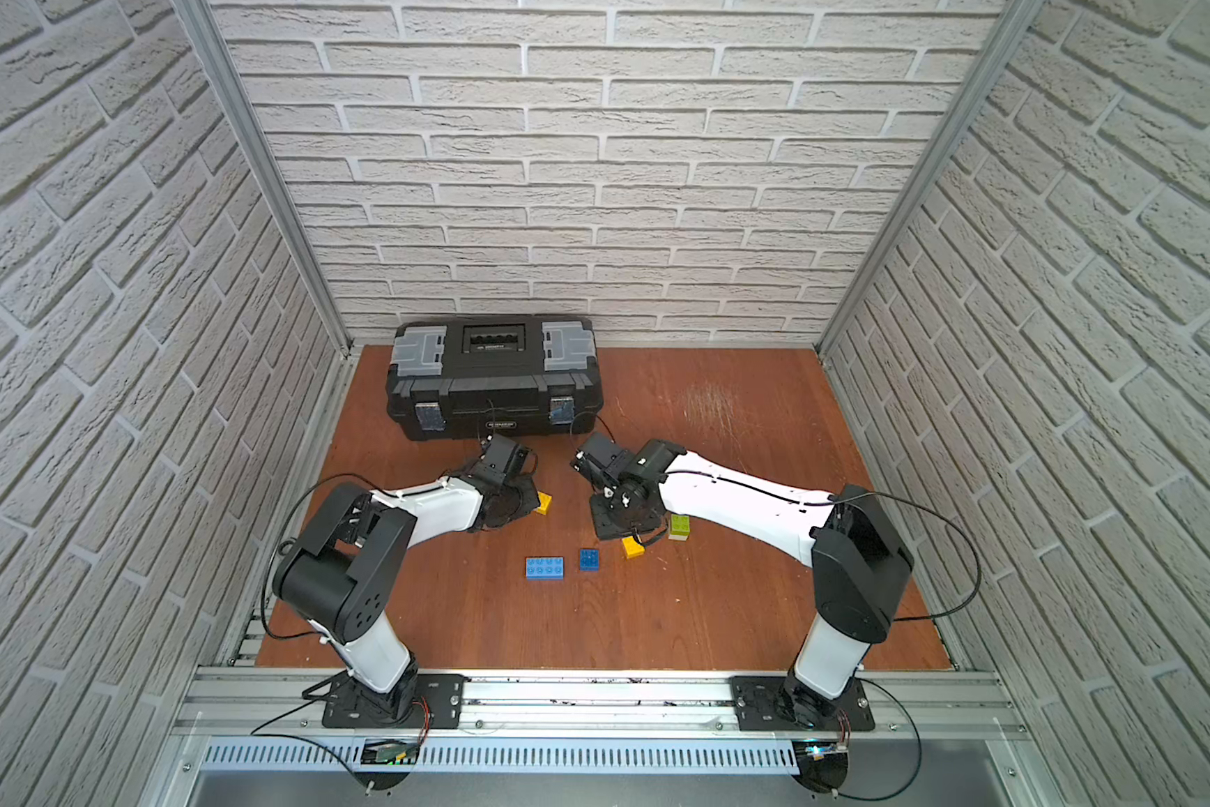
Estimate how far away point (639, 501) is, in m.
0.613
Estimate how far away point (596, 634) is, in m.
0.821
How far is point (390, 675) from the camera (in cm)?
62.7
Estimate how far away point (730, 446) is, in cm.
105.1
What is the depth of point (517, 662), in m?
0.794
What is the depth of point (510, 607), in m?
0.846
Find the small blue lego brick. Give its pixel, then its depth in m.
(590, 559), 0.877 m
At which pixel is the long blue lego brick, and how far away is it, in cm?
(538, 568), 87.2 cm
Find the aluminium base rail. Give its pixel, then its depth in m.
(541, 706), 0.772 m
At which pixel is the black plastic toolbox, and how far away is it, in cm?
(448, 377), 92.4 cm
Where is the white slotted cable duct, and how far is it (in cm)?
(347, 754), 71.6 cm
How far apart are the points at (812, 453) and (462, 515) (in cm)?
75.7
